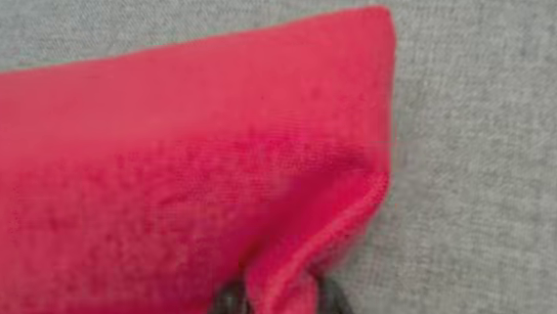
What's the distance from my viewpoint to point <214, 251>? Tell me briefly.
Looks like 3.4 inches.
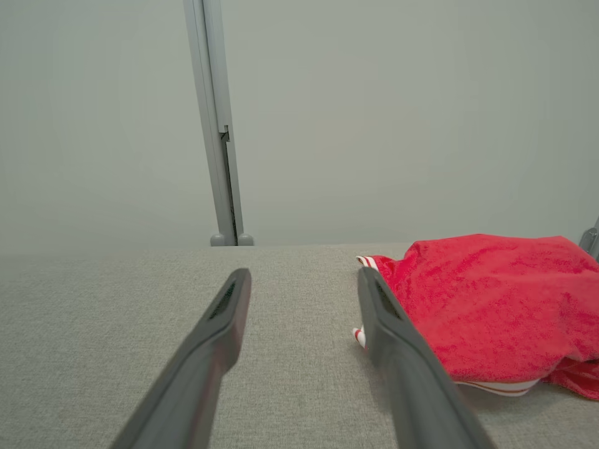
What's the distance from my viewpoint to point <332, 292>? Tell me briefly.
Looks like 13.3 inches.
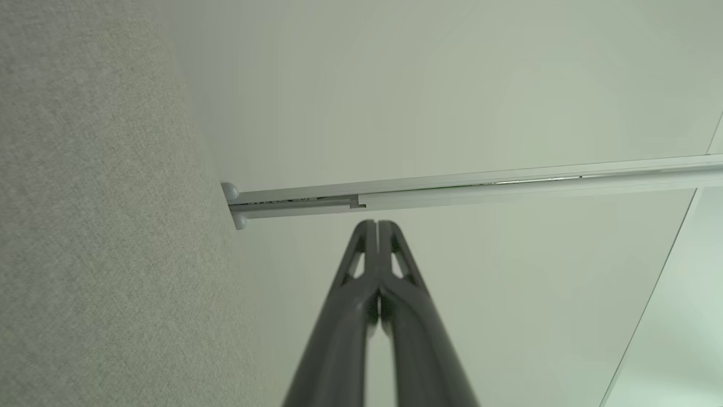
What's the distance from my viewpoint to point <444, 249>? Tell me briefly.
Looks like 31.3 inches.
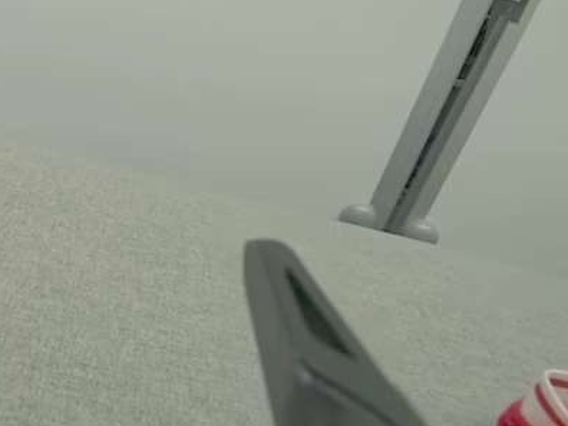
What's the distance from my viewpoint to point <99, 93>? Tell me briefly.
Looks like 28.3 inches.
